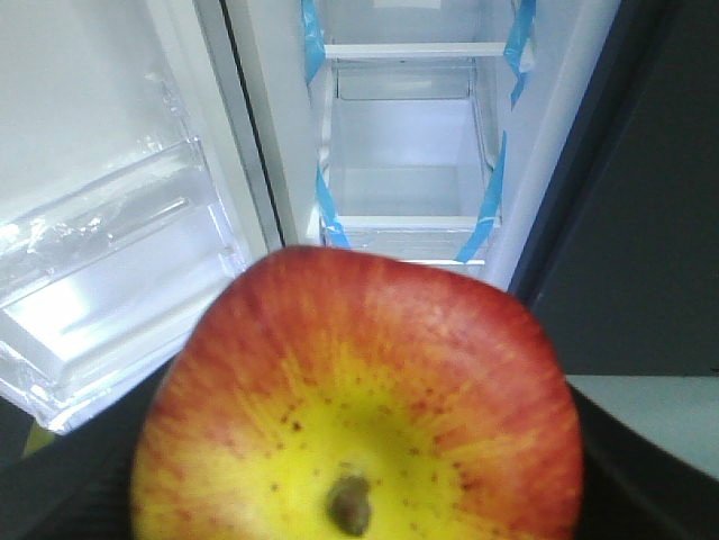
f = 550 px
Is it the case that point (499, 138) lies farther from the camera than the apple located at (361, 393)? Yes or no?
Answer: yes
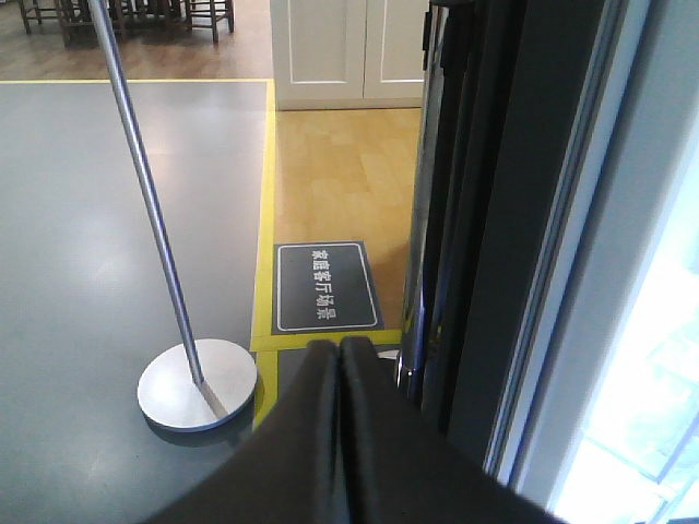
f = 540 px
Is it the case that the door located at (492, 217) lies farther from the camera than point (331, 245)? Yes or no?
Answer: no
